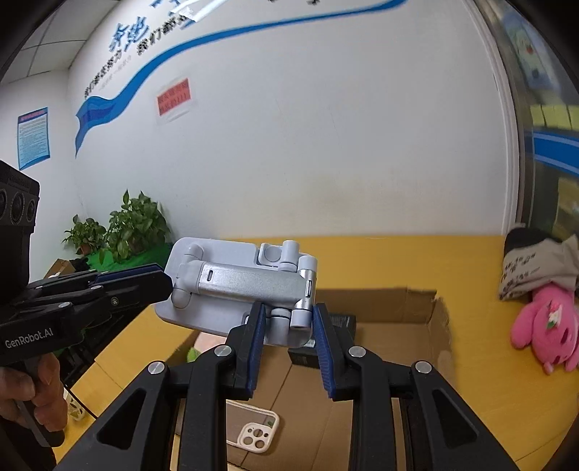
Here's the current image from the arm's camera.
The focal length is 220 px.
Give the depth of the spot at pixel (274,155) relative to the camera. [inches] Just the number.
30.8

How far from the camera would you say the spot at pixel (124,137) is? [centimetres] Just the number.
96.6

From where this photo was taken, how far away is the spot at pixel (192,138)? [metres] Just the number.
0.848

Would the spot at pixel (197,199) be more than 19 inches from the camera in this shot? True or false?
true

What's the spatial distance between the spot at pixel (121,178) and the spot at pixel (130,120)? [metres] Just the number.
0.395

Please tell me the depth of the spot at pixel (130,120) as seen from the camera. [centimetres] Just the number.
90.1

